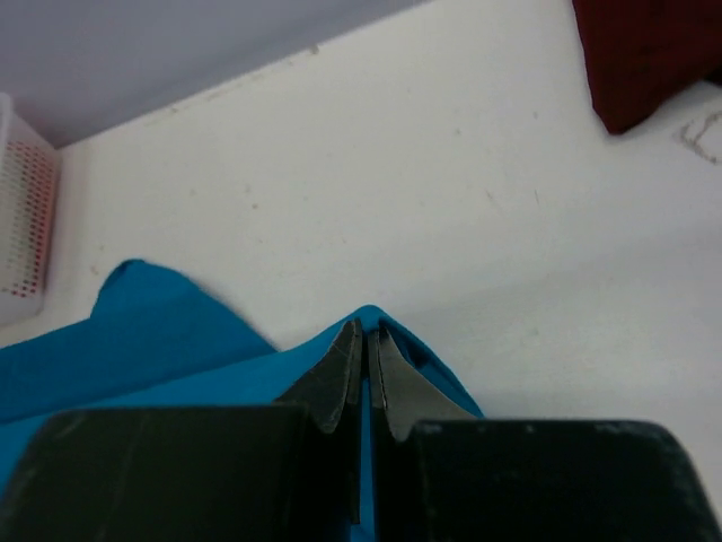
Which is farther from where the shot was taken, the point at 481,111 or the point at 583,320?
the point at 481,111

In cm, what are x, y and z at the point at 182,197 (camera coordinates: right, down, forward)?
(-24.8, -10.7, 58.3)

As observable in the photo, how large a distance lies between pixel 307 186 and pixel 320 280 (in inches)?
4.56

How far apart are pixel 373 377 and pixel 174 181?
23.14 inches

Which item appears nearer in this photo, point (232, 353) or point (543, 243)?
point (543, 243)

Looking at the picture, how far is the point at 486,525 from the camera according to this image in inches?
1.14

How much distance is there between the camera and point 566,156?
0.402 metres

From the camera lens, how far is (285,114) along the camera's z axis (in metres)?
0.551

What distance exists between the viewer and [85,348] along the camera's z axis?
1.676 ft

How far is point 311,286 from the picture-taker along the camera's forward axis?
1.536 ft

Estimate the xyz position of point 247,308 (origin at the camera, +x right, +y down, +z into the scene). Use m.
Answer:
(-0.136, 0.034, 0.492)

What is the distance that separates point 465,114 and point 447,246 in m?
0.143

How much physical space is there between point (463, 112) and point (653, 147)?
17.8 cm

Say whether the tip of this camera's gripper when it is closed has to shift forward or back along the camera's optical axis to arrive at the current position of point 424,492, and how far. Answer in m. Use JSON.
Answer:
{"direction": "back", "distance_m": 0.117}

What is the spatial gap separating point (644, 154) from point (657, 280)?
4.42 inches

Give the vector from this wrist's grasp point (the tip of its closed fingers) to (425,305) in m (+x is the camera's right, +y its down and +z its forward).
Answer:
(0.053, 0.008, 0.265)

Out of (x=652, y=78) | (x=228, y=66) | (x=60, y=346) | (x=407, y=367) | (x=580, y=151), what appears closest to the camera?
(x=407, y=367)

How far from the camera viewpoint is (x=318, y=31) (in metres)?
0.557

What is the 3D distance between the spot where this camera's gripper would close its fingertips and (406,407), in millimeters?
73

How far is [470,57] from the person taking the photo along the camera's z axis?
47.0 centimetres

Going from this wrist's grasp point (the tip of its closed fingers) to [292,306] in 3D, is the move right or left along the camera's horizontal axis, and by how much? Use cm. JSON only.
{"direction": "left", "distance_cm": 8.0}

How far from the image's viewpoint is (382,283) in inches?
17.23

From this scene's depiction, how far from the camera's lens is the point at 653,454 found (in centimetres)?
3.2

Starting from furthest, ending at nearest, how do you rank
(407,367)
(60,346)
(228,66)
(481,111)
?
(228,66) > (60,346) > (481,111) > (407,367)

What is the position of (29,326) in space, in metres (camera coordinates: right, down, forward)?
(-0.490, 0.070, 0.631)

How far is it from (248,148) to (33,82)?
330mm

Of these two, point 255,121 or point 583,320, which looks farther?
point 255,121
